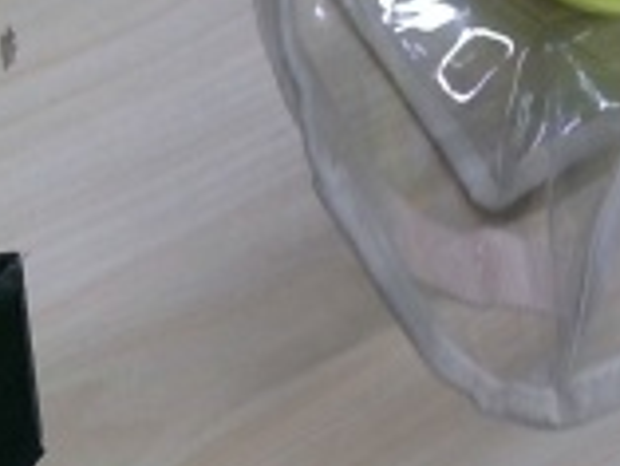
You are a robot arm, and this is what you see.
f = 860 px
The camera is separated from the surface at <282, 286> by 29cm.
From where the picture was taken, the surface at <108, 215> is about 30cm away.
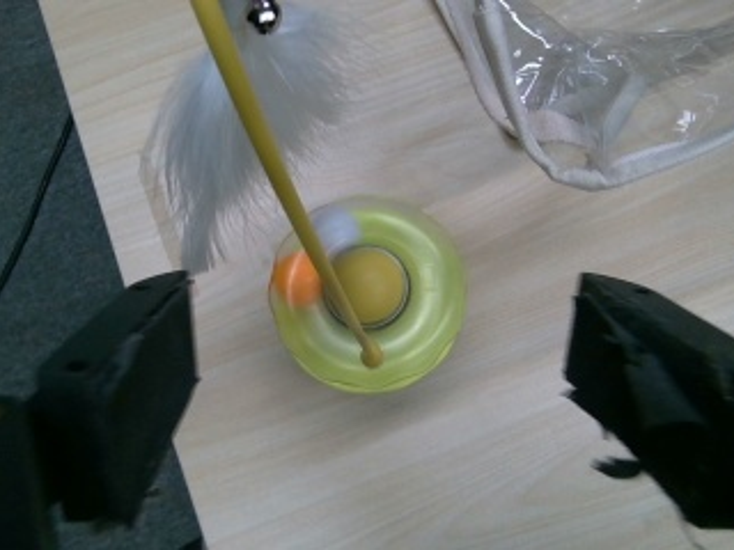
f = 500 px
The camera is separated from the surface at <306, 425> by 26cm.
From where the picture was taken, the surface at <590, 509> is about 26cm away.
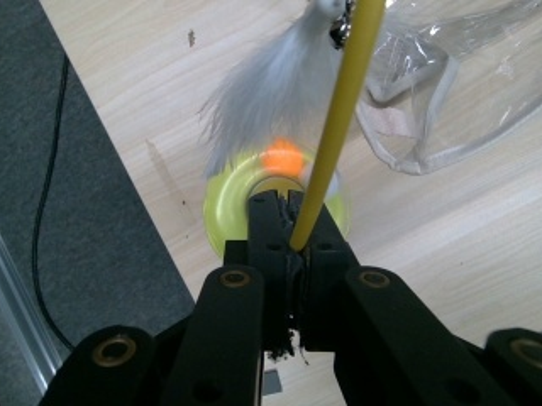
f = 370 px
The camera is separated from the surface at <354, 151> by 34cm.
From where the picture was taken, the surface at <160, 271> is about 98cm away.
